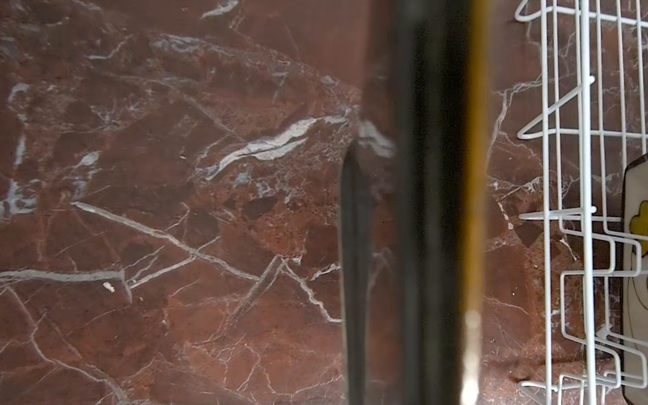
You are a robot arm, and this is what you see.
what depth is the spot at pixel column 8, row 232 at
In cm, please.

about 29.5 centimetres

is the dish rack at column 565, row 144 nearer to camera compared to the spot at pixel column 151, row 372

no

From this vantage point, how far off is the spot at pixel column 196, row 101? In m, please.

about 0.314 metres

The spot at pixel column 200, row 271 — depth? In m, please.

about 0.296 metres

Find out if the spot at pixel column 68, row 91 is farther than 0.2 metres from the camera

yes

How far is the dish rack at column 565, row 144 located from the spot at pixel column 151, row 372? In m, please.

about 0.421 metres

